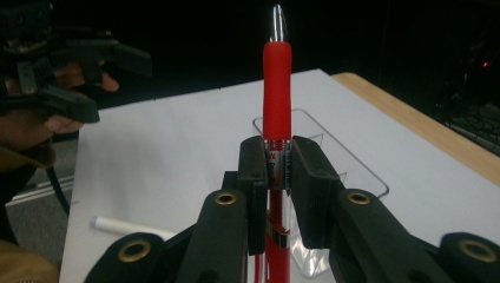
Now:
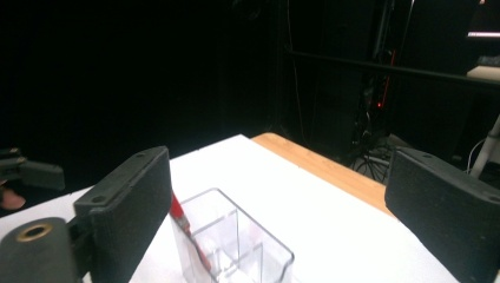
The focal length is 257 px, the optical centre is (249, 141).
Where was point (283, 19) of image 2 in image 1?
out of view
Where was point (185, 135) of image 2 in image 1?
[254, 68]
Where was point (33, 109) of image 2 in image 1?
[121, 21]
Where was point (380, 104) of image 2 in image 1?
[486, 64]
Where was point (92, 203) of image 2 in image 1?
on the gripper
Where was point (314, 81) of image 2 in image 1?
[408, 25]
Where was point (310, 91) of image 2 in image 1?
[400, 37]
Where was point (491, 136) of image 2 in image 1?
out of view
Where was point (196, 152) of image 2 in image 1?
hidden
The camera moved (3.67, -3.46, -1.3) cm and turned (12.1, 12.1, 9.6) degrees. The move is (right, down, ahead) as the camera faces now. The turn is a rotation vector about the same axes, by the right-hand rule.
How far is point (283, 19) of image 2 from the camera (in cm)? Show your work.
Match in image 1: out of view, so can't triangulate
Estimated depth ≈ 137.8 cm
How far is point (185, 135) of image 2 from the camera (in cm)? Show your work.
Match in image 1: (254, 68)
Lens distortion: small
Corrected for the turn = (254, 68) rotated by (-12.1, -12.1, -9.6) degrees = (192, 128)
Disparity in x = 192 − 185 = 7 px, too small to triangulate
Estimated depth ≈ 125.5 cm
